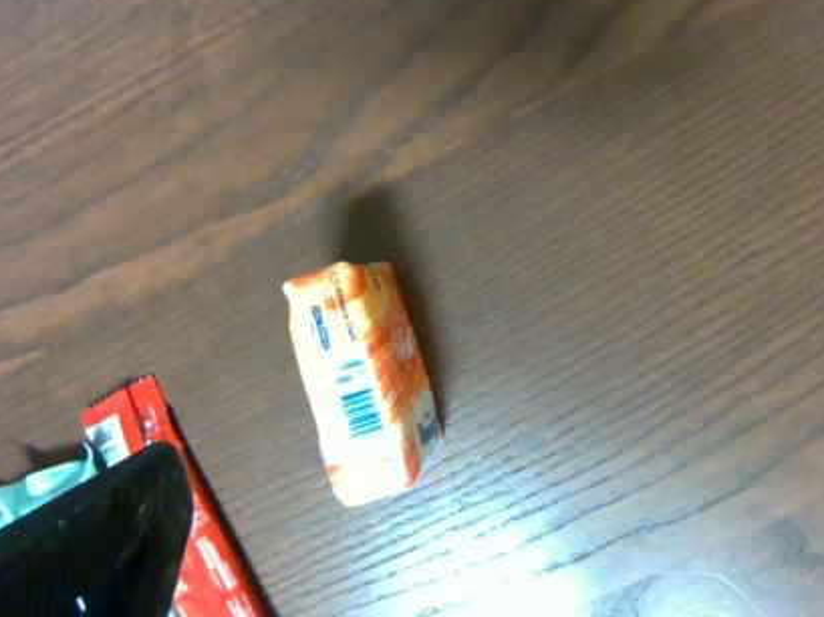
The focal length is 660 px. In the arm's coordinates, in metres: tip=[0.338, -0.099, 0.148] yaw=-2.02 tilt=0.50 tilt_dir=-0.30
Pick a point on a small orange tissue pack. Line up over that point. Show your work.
Small orange tissue pack: at (363, 374)
Spot straight below the gripper: (538, 368)
Offset right in the image ~ -0.053 m
Offset up in the image ~ 0.003 m
Image right, in the arm's axes = (cos(yaw), sin(yaw)) = (cos(-2.02), sin(-2.02)) = (-0.434, -0.901)
Image up, in the arm's axes = (-sin(yaw), cos(yaw)) = (0.901, -0.434)
Move = offset right * image right + offset up * image up = -0.053 * (-0.434, -0.901) + 0.003 * (0.901, -0.434) = (0.026, 0.046) m
New position = tip + move = (0.338, -0.099) + (0.026, 0.046) = (0.364, -0.053) m
Distance to move = sqrt(0.026**2 + 0.046**2) = 0.053 m
Lined up before moving (within 0.02 m)? 0.053 >= 0.02, so no
